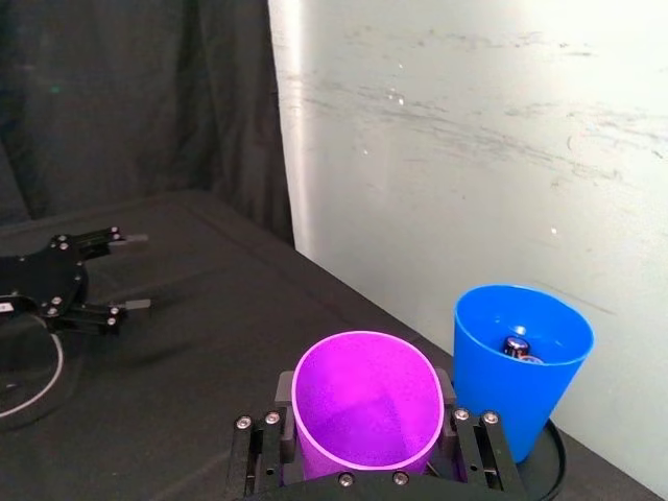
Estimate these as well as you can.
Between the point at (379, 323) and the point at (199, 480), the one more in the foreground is the point at (199, 480).
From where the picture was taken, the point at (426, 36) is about 26.2 inches away.
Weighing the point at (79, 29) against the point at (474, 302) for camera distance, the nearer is the point at (474, 302).
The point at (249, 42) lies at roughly 32.9 inches from the camera.
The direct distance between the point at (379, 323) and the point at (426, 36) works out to 19.1 inches.
